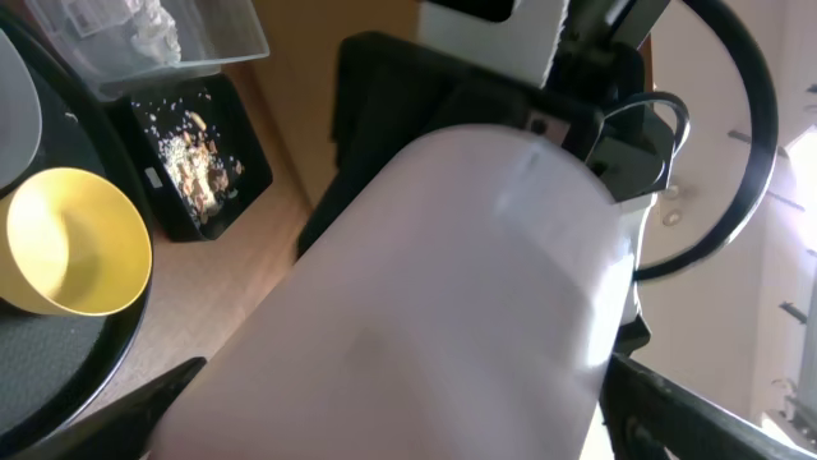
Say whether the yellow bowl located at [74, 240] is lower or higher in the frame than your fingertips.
Higher.

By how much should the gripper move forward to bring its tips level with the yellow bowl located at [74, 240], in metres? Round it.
0.25 m.

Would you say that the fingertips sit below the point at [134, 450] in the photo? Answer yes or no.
No.

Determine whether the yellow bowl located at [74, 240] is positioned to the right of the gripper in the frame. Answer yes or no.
No.

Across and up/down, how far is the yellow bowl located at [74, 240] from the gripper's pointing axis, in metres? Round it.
Left 0.29 m and down 0.09 m.

